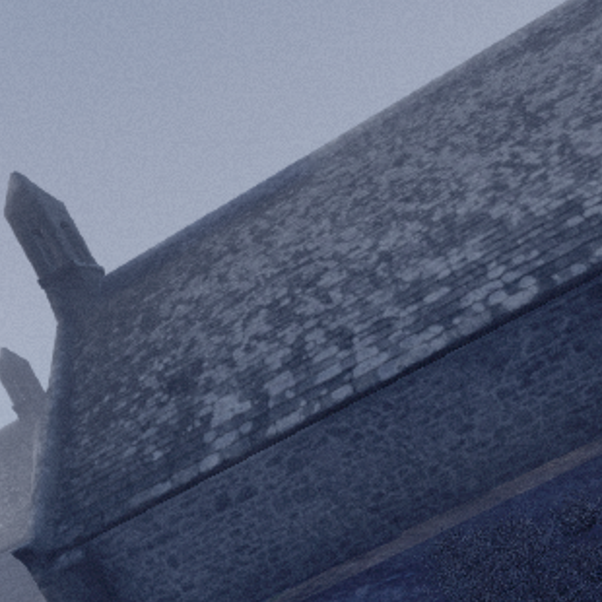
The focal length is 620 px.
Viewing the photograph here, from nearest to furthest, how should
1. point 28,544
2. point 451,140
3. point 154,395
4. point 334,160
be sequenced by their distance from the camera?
point 28,544, point 154,395, point 451,140, point 334,160

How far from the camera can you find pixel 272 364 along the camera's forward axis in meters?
13.4

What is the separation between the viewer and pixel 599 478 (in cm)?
952

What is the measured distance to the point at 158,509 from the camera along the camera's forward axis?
40.9 ft

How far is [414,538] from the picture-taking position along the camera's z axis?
36.1ft

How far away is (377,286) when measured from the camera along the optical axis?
44.6 ft

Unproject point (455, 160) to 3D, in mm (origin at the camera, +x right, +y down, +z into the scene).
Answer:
(3700, -3259, 15447)

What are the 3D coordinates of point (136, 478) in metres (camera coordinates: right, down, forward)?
(-3.50, 3.83, 12.90)

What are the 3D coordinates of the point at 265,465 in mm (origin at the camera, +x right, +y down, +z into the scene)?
(-724, 3336, 12160)

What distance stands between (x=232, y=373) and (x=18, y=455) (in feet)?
86.2

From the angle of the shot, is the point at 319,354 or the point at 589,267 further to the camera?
the point at 319,354

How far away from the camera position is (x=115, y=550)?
12530 mm

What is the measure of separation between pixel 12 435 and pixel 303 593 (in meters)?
30.3

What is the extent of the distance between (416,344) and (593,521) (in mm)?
4775

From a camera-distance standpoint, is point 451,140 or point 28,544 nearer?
point 28,544

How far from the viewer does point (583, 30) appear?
1706 cm

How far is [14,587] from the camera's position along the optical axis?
2990 cm

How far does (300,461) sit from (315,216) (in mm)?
6928

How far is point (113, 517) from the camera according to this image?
12388 millimetres

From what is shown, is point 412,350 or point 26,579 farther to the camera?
point 26,579

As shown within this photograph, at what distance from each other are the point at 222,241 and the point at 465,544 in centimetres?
1146

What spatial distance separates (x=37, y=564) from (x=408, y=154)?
1303 cm

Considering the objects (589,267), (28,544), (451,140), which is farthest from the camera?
(451,140)
